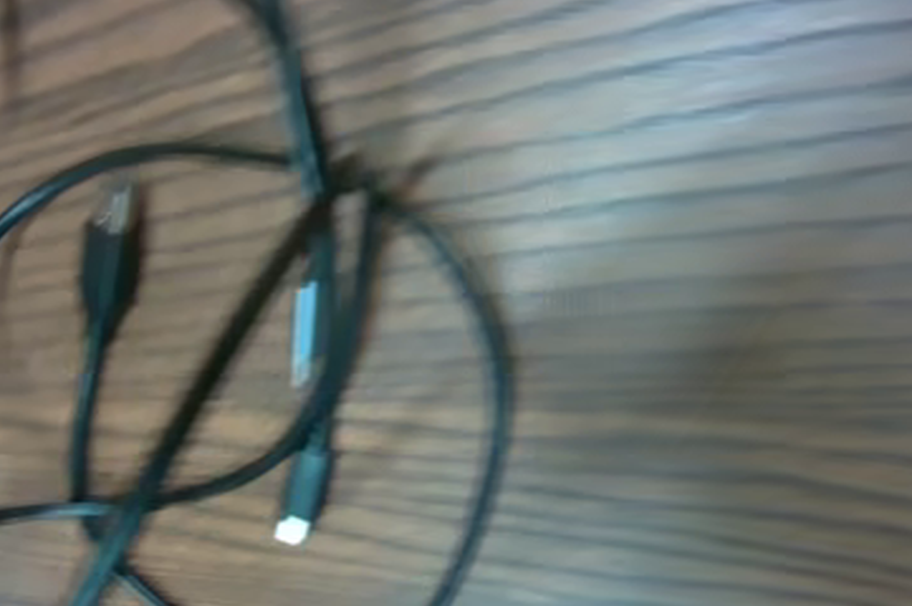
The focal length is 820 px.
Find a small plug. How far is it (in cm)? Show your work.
Position in the image: (112, 238)
Endpoints: (105, 342), (116, 180)
Apparent span = √((116 − 105)² + (342 − 180)²) = 162 px
Physical span ≈ 4.8 cm
Depth = focal length × physical span / apparent span = 820 × 4.8 / 162 = 24.3 cm
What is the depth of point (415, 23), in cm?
20.1
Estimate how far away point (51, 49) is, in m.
0.232
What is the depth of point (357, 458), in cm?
23.6
